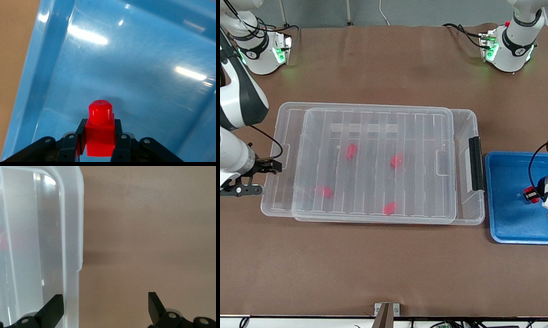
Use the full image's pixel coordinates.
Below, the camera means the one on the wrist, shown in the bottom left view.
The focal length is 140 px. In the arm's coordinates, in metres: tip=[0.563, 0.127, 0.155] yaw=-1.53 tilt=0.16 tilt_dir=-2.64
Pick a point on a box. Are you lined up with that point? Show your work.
Box: pixel (72, 227)
Going straight down, the gripper lands at: (104, 252)
Offset right in the picture ≈ -0.036 m
Offset up in the picture ≈ 0.076 m
Picture right, in the arm's axes = (cos(yaw), sin(yaw)) = (cos(-1.53), sin(-1.53)) = (0.041, -0.999)
Picture up, in the arm's axes = (-sin(yaw), cos(yaw)) = (0.999, 0.041)
Move = offset right × picture right + offset up × picture up = -0.036 × (0.041, -0.999) + 0.076 × (0.999, 0.041) = (0.074, 0.039) m
Goal = tip + move = (0.563, 0.127) + (0.074, 0.039) = (0.637, 0.166) m
Length of the move = √(0.074² + 0.039²) = 0.084 m
Lined up (within 0.02 m)? 0.084 ≥ 0.02, so no
